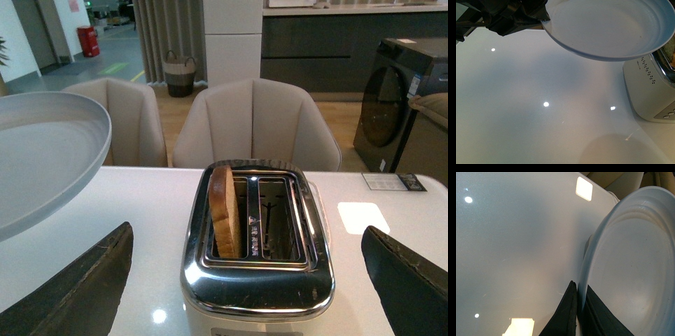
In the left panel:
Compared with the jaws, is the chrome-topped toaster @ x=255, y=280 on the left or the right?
Right.
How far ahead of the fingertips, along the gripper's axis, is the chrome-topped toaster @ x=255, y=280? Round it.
About 0.09 meters.
